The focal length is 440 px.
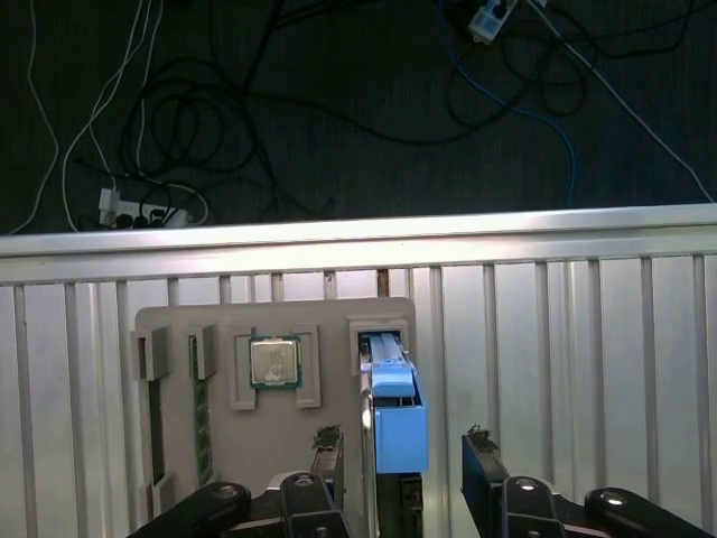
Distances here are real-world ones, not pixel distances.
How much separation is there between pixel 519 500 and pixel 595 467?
11.44 inches

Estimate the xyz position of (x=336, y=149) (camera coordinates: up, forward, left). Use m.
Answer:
(0.322, 1.145, 0.056)

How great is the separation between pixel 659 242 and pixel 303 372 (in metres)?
0.28

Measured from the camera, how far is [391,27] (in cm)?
113.7

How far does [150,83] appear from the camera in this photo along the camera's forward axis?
1157mm

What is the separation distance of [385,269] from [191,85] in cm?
105.9

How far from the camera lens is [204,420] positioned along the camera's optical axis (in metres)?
0.32

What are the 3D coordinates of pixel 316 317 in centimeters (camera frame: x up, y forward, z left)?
(-3.2, 32.6, 3.1)

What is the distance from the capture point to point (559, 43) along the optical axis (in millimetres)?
1142

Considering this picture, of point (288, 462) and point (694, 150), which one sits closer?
point (288, 462)

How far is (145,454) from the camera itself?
322mm

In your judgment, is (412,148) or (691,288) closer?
(691,288)

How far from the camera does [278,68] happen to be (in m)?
1.14

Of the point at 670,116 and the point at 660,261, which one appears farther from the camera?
the point at 670,116

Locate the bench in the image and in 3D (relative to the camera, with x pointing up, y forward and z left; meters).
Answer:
(583,337), at (-0.048, 0.332, -0.169)

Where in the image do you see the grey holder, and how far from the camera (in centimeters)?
[270,325], 32.3 centimeters

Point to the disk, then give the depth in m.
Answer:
(398, 418), 0.174 m

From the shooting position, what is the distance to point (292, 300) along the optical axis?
0.33 m

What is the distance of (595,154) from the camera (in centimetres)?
114.9

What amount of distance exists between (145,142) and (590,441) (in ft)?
3.95
